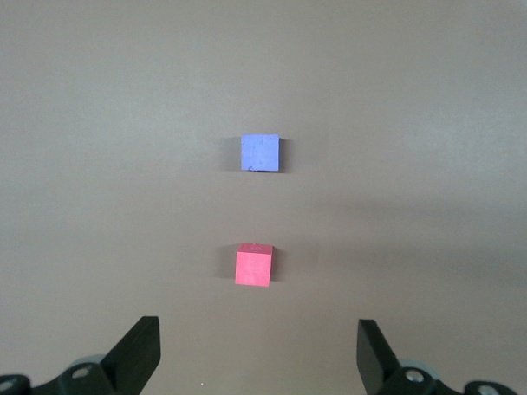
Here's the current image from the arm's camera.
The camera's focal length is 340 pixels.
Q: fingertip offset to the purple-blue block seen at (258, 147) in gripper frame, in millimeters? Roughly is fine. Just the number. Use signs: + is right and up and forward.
(-25, +132, +399)
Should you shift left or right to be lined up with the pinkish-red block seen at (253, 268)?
left
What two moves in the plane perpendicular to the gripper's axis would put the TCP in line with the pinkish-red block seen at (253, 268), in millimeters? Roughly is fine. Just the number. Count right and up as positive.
(-36, -72)
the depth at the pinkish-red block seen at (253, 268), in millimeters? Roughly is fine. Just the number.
582
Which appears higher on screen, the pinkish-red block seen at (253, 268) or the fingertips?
the pinkish-red block seen at (253, 268)
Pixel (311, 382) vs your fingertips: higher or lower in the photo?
lower
